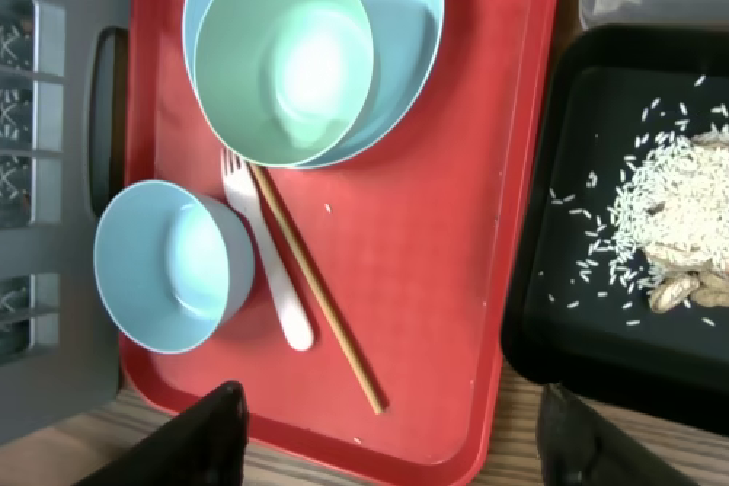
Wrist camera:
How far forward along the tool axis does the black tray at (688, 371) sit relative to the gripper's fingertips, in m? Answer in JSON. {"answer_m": 0.127}
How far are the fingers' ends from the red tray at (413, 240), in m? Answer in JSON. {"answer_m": 0.207}
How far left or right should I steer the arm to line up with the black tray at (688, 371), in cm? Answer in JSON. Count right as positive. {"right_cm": 15.9}
